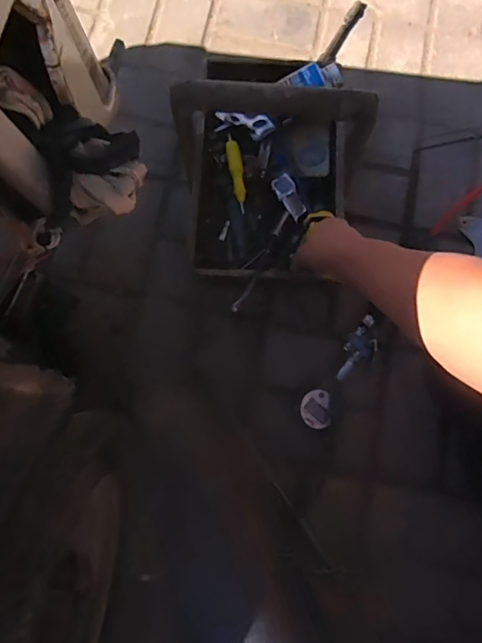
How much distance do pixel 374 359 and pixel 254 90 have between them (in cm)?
43.2

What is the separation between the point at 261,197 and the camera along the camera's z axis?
31.02 inches

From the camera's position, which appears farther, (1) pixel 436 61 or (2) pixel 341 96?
(1) pixel 436 61

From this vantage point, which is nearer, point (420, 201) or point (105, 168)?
point (105, 168)

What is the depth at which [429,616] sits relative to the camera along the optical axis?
71.8cm

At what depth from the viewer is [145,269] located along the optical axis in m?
0.812

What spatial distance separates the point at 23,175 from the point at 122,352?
49.1cm

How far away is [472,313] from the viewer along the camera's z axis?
1.119ft

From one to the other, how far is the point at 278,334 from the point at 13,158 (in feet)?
1.729

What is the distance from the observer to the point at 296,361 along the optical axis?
0.768 m

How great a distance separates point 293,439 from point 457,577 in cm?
28.5

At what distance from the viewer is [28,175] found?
31.1cm

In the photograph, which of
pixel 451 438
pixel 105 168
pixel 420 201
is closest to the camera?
pixel 105 168

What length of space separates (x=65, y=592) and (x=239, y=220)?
0.525 m

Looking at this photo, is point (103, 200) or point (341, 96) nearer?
point (103, 200)

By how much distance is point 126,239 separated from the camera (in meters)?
0.804

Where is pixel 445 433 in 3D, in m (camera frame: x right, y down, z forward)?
(0.301, 0.162, 0.754)

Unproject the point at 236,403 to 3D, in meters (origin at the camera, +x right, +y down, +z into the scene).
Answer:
(-0.007, 0.118, 0.752)

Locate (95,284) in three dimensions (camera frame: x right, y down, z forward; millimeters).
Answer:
(-226, -60, 779)

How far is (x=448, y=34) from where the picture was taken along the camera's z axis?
863mm

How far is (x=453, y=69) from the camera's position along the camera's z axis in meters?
0.848

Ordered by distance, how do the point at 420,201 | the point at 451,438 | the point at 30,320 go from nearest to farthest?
the point at 30,320
the point at 451,438
the point at 420,201

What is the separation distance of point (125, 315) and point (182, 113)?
33.7cm
